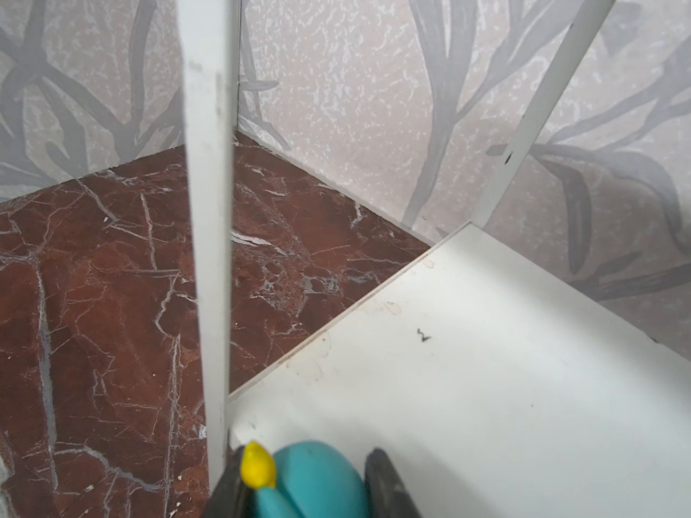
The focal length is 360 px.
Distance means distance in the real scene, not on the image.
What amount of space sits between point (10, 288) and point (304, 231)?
31.6cm

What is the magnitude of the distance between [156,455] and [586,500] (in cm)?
25.7

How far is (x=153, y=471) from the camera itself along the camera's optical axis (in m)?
0.24

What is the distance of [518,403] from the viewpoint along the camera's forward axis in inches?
6.30

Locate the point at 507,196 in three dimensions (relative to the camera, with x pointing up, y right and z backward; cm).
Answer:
(7.3, 19.8, -47.5)

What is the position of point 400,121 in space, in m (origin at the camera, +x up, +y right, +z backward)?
(0.176, 0.073, -0.508)

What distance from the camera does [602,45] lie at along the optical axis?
1.219 feet

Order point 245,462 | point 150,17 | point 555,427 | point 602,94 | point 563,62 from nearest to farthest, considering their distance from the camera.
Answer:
point 245,462 < point 555,427 < point 563,62 < point 602,94 < point 150,17

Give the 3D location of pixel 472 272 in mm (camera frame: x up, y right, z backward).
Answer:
(-7, 71, -216)

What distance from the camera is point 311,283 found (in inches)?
16.16

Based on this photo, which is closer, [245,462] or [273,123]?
[245,462]

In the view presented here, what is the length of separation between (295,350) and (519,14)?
41.4cm

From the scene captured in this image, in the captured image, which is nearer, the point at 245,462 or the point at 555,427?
the point at 245,462

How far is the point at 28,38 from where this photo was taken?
1.269ft

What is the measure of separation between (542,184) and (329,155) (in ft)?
1.00

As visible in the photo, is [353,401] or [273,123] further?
[273,123]

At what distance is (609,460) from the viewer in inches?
5.97

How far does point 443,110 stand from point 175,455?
45.4 centimetres

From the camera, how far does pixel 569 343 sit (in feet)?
0.63

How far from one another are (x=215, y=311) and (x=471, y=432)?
0.11 metres

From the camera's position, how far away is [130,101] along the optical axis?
520 millimetres

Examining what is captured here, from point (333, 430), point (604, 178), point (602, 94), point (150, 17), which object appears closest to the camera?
point (333, 430)

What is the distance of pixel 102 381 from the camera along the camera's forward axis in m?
0.28
